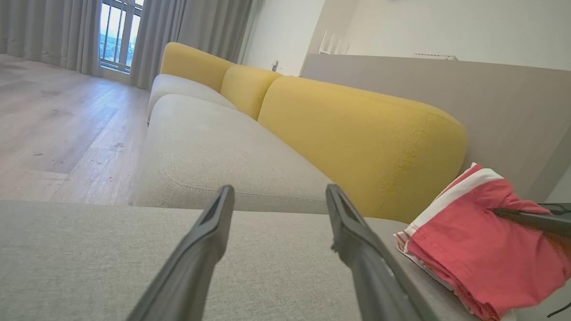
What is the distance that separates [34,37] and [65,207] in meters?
3.58

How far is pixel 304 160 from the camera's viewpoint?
890 millimetres

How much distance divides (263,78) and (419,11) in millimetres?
999

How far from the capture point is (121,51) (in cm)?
294.6

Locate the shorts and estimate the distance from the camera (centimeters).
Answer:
(475, 250), 30.0 centimeters

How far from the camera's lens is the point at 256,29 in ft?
9.56

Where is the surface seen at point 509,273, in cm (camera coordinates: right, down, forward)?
(27.3, 13.8, 27.4)

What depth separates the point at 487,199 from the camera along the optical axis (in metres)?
0.32

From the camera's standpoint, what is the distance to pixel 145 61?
116.58 inches

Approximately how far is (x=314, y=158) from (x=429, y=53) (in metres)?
0.89

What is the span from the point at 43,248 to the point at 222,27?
3.62m

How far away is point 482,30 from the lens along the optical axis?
1077 millimetres

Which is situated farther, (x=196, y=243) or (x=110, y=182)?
(x=110, y=182)

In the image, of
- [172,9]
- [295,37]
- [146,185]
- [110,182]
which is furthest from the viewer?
[172,9]

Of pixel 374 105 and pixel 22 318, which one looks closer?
pixel 22 318

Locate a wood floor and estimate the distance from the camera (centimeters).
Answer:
[42,124], 117.4 centimeters

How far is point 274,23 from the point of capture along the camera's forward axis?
246.1 cm

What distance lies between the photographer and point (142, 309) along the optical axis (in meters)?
0.05

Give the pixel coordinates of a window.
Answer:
[117, 29]

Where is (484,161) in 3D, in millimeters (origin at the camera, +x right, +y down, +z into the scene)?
(643, 4, 760)
